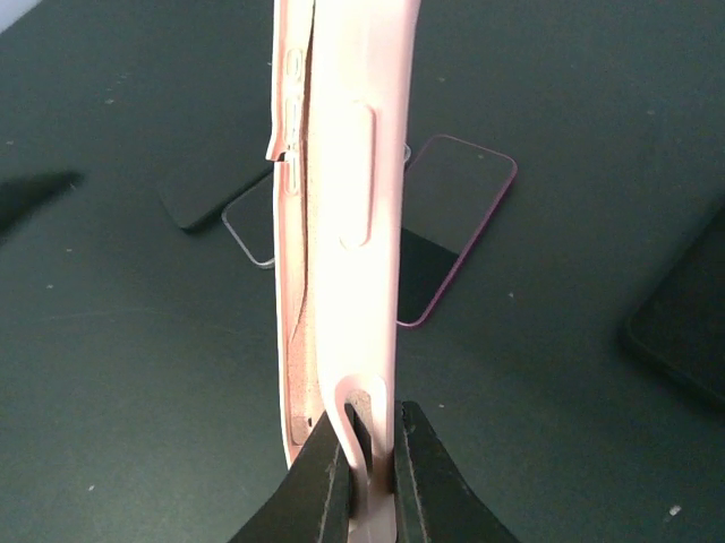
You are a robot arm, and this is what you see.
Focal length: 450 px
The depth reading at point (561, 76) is 13.9 inches.
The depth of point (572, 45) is 14.4 inches.
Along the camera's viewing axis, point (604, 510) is 8.7 inches out.
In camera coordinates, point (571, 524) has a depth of 8.7 inches.
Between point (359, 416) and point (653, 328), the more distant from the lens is point (653, 328).
